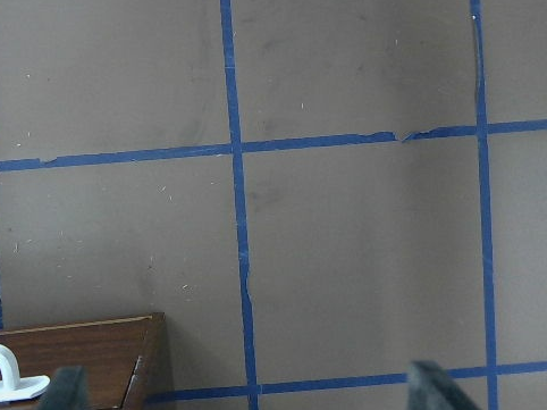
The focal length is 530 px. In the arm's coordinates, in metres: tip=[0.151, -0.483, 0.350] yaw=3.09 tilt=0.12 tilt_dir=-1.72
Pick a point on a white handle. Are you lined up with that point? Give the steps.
White handle: pixel (14, 388)
Spot straight below the gripper: (216, 250)
Gap right in the picture ≈ -0.153 m
Gap up in the picture ≈ -0.084 m
Picture right, in the arm's axes = (cos(yaw), sin(yaw)) = (cos(3.09), sin(3.09)) = (-0.999, 0.052)
Picture up, in the arm's axes = (-sin(yaw), cos(yaw)) = (-0.052, -0.999)
Move = gap right * picture right + gap up * picture up = -0.153 * (-0.999, 0.052) + (-0.084) * (-0.052, -0.999) = (0.157, 0.076) m
New position = tip + move = (0.151, -0.483) + (0.157, 0.076) = (0.308, -0.407) m
Distance to move = sqrt(0.157^2 + 0.076^2) = 0.174 m
Lined up (within 0.02 m)? 0.174 >= 0.02, so no
